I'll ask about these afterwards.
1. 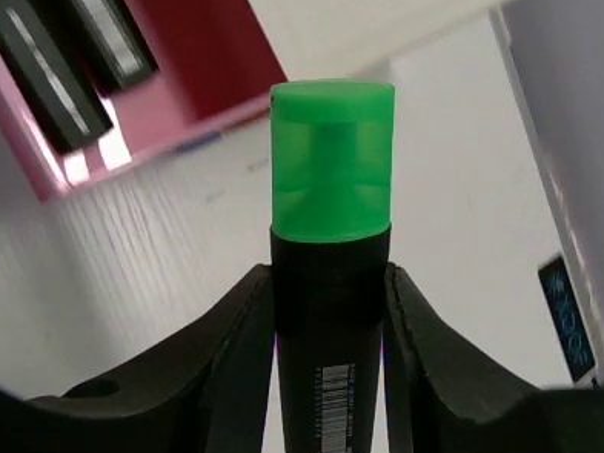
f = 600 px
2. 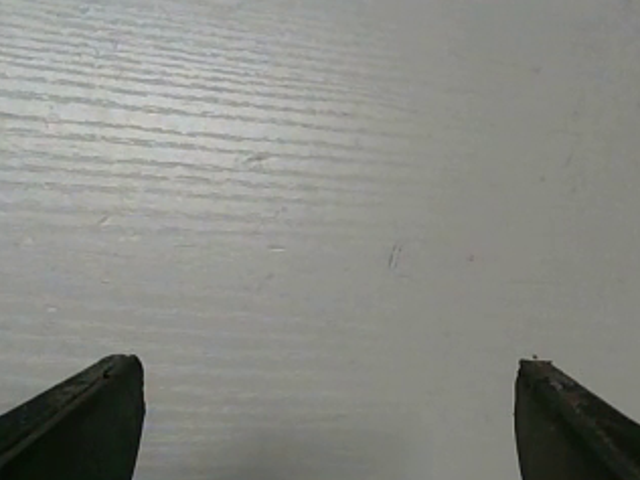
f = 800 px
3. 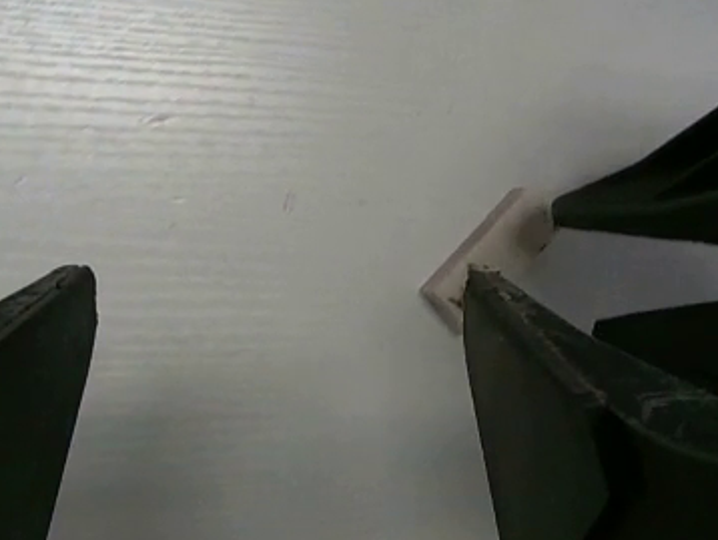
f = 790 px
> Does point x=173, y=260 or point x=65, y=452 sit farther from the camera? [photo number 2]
point x=173, y=260
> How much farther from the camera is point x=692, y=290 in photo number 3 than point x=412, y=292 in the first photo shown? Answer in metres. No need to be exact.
0.21
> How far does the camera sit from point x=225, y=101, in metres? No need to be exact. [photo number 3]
0.24
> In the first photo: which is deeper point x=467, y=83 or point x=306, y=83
point x=467, y=83
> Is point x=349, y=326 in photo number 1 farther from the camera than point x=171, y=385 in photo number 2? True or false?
False.
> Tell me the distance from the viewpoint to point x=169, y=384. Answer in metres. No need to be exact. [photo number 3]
0.24
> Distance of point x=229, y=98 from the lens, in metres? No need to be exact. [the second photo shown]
0.22
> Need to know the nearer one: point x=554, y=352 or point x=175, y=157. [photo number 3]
point x=554, y=352
